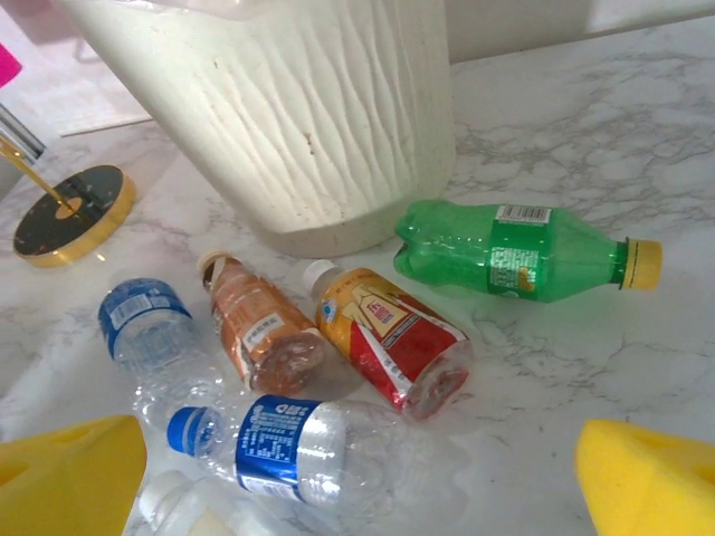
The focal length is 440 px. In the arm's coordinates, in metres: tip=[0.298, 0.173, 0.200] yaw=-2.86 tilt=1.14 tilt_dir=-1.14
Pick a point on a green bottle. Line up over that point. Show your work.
Green bottle: pixel (537, 254)
Going straight down, the gripper lands: below the image
Gap right in the image ~ 0.068 m
Gap up in the image ~ 0.141 m
Image right, in the arm's axes = (cos(yaw), sin(yaw)) = (cos(-2.86), sin(-2.86)) = (-0.961, -0.278)
Image up, in the arm's axes = (-sin(yaw), cos(yaw)) = (0.278, -0.961)
Move = gap right * image right + gap up * image up = 0.068 * (-0.961, -0.278) + 0.141 * (0.278, -0.961) = (-0.026, -0.154) m
New position = tip + move = (0.298, 0.173) + (-0.026, -0.154) = (0.272, 0.019) m
Distance to move = sqrt((-0.026)**2 + (-0.154)**2) = 0.156 m
Lined up already (within 0.02 m)? 0.156 >= 0.02, so no
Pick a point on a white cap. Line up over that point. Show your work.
White cap: pixel (318, 268)
Going straight down, the gripper lands: below the image
Gap right in the image ~ -0.076 m
Gap up in the image ~ 0.173 m
Image right, in the arm's axes = (cos(yaw), sin(yaw)) = (cos(-2.86), sin(-2.86)) = (-0.961, -0.278)
Image up, in the arm's axes = (-sin(yaw), cos(yaw)) = (0.278, -0.961)
Move = gap right * image right + gap up * image up = -0.076 * (-0.961, -0.278) + 0.173 * (0.278, -0.961) = (0.121, -0.145) m
New position = tip + move = (0.298, 0.173) + (0.121, -0.145) = (0.419, 0.028) m
Distance to move = sqrt(0.121**2 + (-0.145)**2) = 0.189 m
Lined up already (within 0.02 m)? 0.189 >= 0.02, so no
